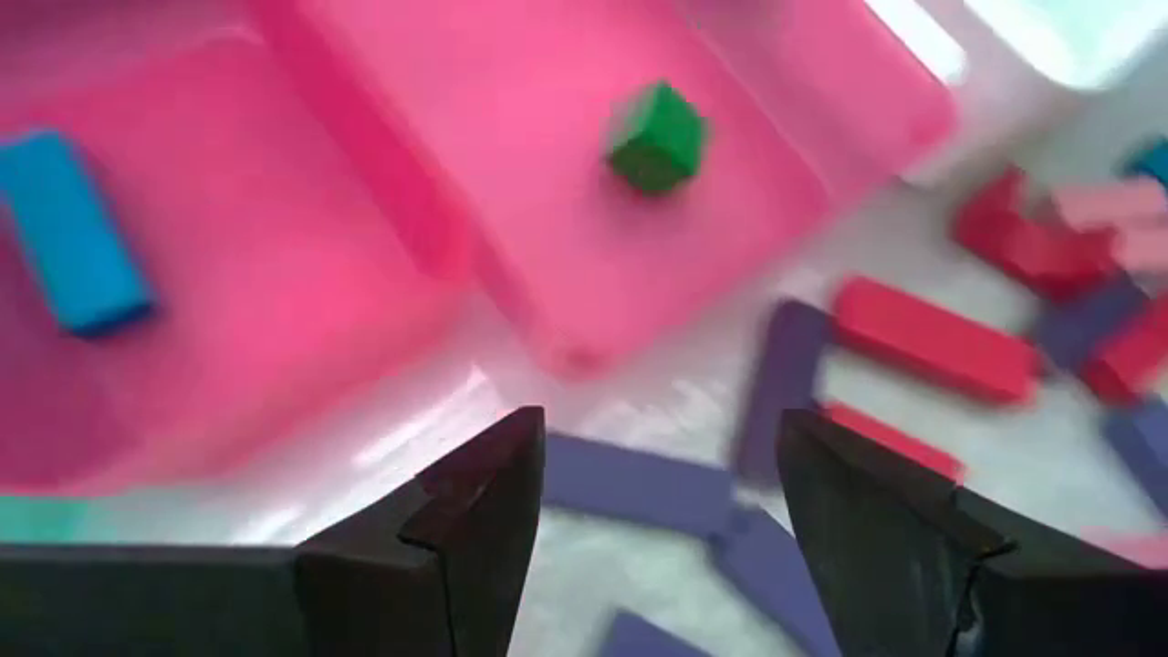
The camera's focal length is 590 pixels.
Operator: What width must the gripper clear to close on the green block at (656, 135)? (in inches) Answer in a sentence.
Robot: Width-wise, the green block at (656, 135) comes in at 1.6 inches.
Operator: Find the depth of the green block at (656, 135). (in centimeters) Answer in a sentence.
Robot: The range from the camera to the green block at (656, 135) is 23.7 centimeters.
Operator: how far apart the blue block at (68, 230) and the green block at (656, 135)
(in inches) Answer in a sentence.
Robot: The Euclidean distance from the blue block at (68, 230) to the green block at (656, 135) measures 8.3 inches.
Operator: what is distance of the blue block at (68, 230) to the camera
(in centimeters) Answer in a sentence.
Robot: The range from the camera to the blue block at (68, 230) is 19.7 centimeters.
